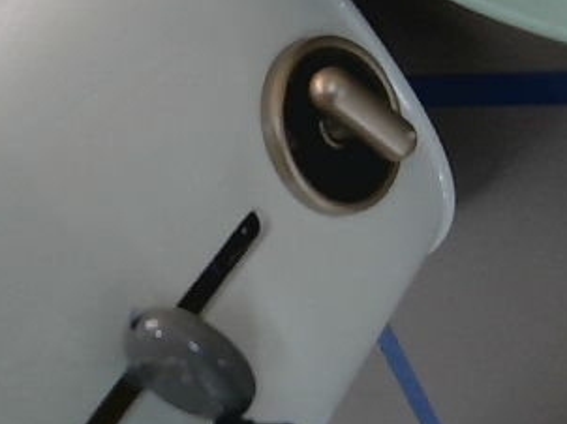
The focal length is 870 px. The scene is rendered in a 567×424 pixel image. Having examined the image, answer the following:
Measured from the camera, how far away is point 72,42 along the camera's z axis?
16.8 cm

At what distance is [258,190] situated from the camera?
182 mm

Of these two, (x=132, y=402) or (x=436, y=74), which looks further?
(x=436, y=74)

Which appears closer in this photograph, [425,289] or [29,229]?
[29,229]

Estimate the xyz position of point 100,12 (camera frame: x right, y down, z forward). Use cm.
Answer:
(-3.7, -4.1, 17.3)

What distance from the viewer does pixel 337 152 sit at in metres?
0.19

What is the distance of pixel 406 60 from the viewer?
222 mm

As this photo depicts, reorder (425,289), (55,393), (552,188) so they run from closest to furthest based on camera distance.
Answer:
1. (55,393)
2. (552,188)
3. (425,289)

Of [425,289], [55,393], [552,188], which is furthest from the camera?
[425,289]

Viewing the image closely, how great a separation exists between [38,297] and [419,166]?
0.10 metres

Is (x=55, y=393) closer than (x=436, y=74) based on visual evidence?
Yes

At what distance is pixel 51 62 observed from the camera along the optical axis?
165 mm

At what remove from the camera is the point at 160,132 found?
17.1cm

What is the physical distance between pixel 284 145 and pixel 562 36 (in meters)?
0.06

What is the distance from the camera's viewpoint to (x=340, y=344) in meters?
0.20

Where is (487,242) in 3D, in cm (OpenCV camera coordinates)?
(5.8, 0.9, 25.7)

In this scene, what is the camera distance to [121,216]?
0.537 feet

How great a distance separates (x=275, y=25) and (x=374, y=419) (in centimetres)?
23.6

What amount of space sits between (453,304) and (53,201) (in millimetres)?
166

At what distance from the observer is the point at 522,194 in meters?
0.24

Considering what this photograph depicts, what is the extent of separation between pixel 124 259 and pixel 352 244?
57 mm

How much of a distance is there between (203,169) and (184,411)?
4.7 cm

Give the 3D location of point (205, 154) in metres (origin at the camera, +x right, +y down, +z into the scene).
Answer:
(-0.016, -0.012, 0.176)
